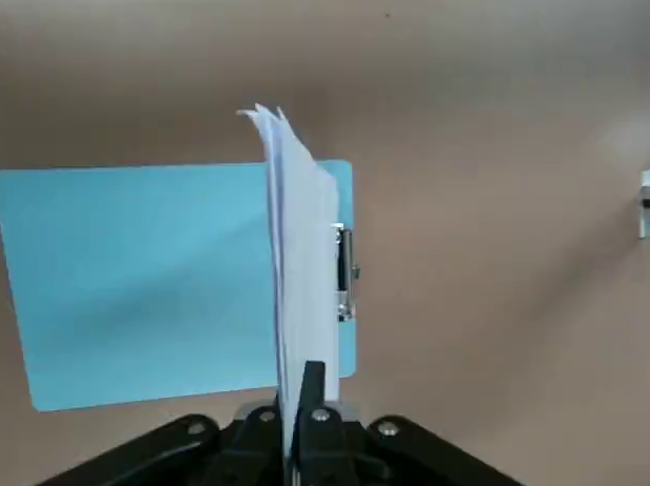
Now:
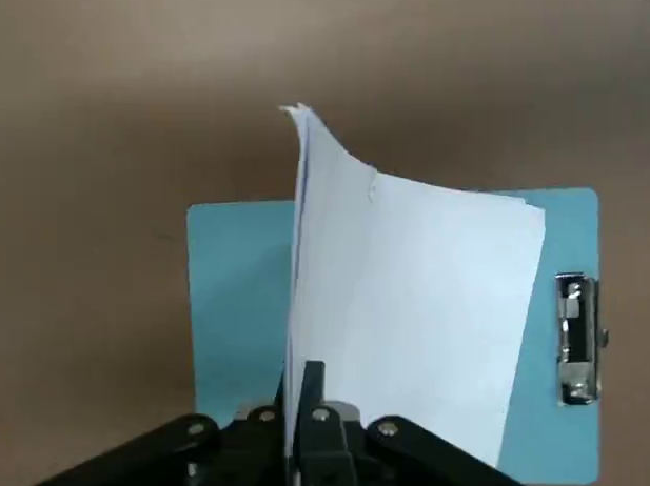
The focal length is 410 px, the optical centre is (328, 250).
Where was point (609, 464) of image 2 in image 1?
[363, 360]
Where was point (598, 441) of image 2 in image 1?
[356, 345]
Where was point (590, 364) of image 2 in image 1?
[347, 292]
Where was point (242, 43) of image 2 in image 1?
[33, 13]
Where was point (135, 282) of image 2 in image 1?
out of view
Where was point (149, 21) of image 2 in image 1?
out of view
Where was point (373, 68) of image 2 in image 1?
[168, 51]
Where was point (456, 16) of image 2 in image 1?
[239, 10]
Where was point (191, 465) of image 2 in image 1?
on the gripper
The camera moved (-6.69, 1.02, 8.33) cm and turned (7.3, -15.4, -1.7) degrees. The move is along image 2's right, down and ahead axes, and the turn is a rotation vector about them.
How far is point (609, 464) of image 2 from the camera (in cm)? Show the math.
Match in image 1: (363, 360)
Lens distortion: small
With the camera's turn undone = (363, 360) rotated by (-7.3, 15.4, 1.7) degrees = (479, 431)
Disparity in x = 479 - 609 = -130 px
Pixels from centre = 479 - 328 = 151 px
Depth = (focal length * move right - pixels from centre * move ahead) / disparity = (410 * (-6.69) - 151 * 8.33) / (-130) = (-2742.9 - 1257.83) / (-130) = -4000.73 / (-130) = 30.8 cm
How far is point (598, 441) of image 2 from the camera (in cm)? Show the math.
Match in image 1: (356, 345)
Lens distortion: small
With the camera's turn undone = (356, 345) rotated by (-7.3, 15.4, 1.7) degrees = (471, 412)
Disparity in x = 471 - 598 = -127 px
Pixels from centre = 471 - 328 = 143 px
Depth = (focal length * move right - pixels from centre * move ahead) / disparity = (410 * (-6.69) - 143 * 8.33) / (-127) = (-2742.9 - 1191.19) / (-127) = -3934.09 / (-127) = 31.0 cm
